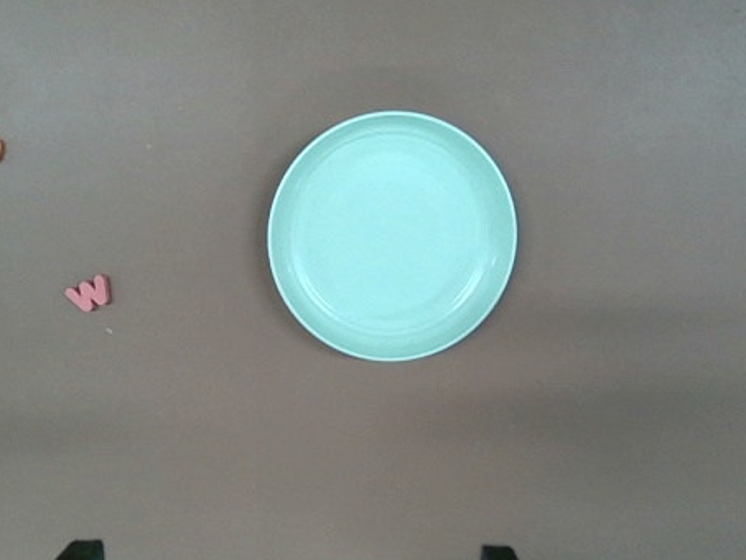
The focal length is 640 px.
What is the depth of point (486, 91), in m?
0.50
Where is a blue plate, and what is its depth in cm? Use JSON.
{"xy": [392, 229], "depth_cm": 52.5}
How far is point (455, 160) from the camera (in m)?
0.51
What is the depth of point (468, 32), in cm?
49.3
